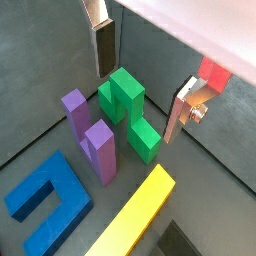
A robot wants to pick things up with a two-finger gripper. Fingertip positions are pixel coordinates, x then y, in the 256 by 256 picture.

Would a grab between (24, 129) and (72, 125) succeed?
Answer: No

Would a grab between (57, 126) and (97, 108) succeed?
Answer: Yes

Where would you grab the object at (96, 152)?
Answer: [[72, 154], [115, 123]]

